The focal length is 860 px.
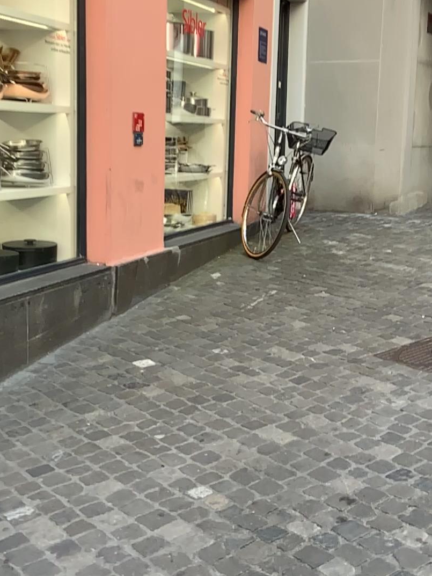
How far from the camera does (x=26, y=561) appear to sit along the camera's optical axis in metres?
2.50

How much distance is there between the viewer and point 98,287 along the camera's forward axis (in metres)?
4.81

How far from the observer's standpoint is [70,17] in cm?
467

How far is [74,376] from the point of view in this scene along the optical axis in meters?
4.03

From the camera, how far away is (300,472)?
2.99m

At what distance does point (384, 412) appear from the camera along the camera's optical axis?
3.47 m

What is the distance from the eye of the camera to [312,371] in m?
3.99

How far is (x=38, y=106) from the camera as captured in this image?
4.78 metres

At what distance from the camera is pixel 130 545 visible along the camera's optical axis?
2.57 m

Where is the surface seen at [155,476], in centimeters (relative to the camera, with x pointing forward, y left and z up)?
(300, 21, -65)

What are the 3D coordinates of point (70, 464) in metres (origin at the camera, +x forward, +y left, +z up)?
(3.12, 0.52, -0.63)

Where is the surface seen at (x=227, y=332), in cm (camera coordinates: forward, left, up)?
(466, -6, -24)
